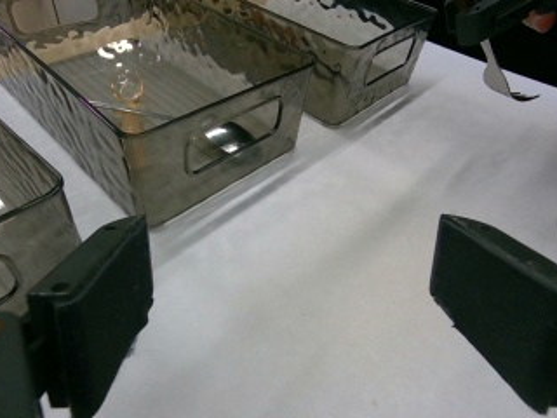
<question>The spot at pixel <86, 342> or the spot at pixel <528, 114>: which one is nearer the camera?
A: the spot at pixel <86, 342> B: the spot at pixel <528, 114></question>
<answer>A</answer>
<question>Give me the depth of the spot at pixel <86, 141>.
A: 13.9 inches B: 9.2 inches C: 6.1 inches</question>
<answer>B</answer>
<question>Does the spot at pixel <449, 248> lie farther from the camera than the spot at pixel <183, 399>?
A: No B: Yes</question>
<answer>A</answer>
<question>From the camera, how far is the spot at pixel <232, 258>?
A: 1.9 inches B: 9.3 inches C: 5.5 inches D: 3.3 inches</question>
<answer>B</answer>
<question>what is distance of the spot at pixel <199, 242> to the camera
A: 9.5 inches B: 15.3 inches</question>
<answer>A</answer>
<question>If I drew a straight line from the spot at pixel <183, 399> to the spot at pixel <449, 248>, how long would it be?
A: 8.9 inches B: 3.7 inches C: 5.7 inches</question>
<answer>C</answer>
